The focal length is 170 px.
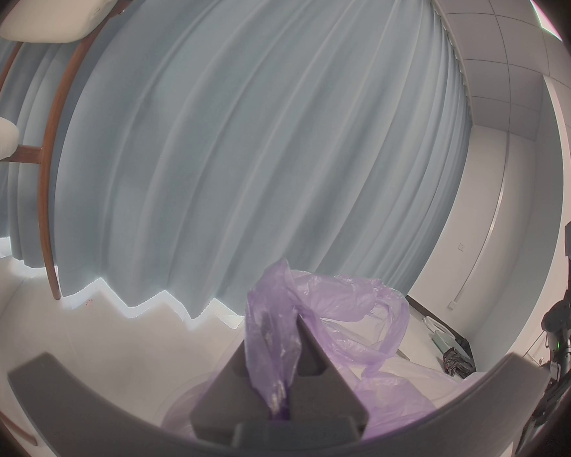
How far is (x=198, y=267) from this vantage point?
0.434 meters

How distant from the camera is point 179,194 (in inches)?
14.83

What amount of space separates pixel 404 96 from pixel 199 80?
93.0cm

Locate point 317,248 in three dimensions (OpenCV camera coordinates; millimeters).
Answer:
(119, 76, 628)

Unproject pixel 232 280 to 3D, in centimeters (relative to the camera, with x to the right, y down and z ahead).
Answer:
(-18.0, 17.9, 55.3)

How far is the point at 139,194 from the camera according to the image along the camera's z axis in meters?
0.289

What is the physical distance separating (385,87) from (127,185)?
954 millimetres

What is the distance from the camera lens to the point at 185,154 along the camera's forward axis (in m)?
0.327

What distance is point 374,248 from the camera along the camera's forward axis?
2.872 feet

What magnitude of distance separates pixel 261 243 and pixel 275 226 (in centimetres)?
7.4

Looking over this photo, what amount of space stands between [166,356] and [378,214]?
3.252 feet

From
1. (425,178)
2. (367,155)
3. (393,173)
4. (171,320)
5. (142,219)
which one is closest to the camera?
(142,219)

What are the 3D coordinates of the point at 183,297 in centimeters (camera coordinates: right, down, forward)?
(-31.9, 22.0, 46.0)

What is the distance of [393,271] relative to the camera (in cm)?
119.8

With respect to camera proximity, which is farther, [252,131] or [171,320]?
[171,320]

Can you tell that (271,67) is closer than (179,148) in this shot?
No

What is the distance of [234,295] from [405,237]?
116.9 cm

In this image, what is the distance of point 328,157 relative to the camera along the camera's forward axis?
459mm

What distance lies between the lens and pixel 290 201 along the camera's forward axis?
492 millimetres

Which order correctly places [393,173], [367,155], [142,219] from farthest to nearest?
1. [393,173]
2. [367,155]
3. [142,219]

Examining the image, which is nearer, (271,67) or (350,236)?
(271,67)

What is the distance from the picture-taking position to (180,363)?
319mm

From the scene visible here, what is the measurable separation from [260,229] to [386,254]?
2.867 feet
